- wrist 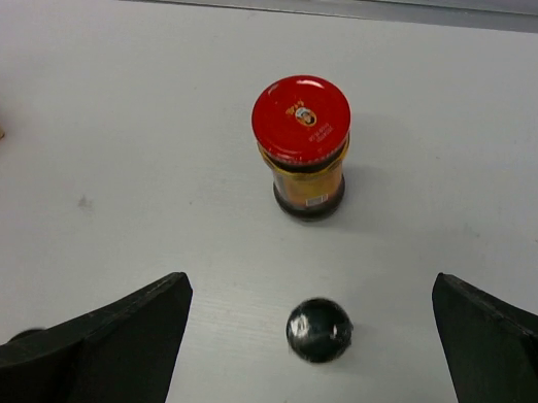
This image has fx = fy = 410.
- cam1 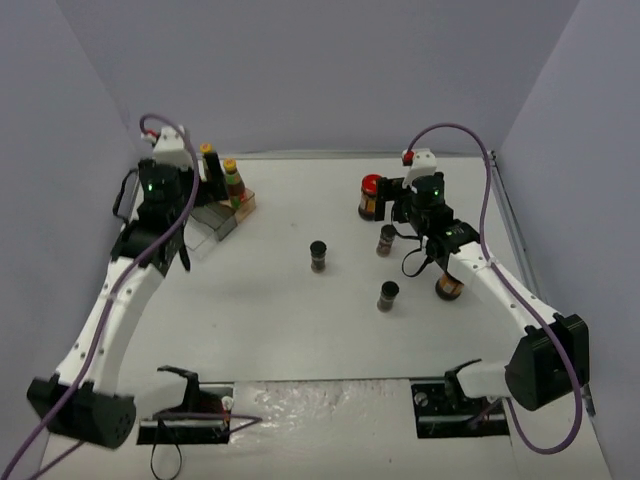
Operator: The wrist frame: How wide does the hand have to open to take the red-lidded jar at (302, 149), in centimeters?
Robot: It measures about 6.2 cm.
